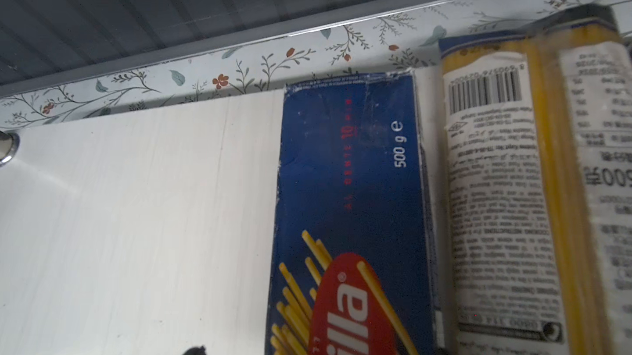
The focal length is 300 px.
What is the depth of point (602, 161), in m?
0.12
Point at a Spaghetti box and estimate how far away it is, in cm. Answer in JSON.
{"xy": [349, 336], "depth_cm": 11.0}
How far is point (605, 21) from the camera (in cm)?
14.4
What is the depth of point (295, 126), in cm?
15.4
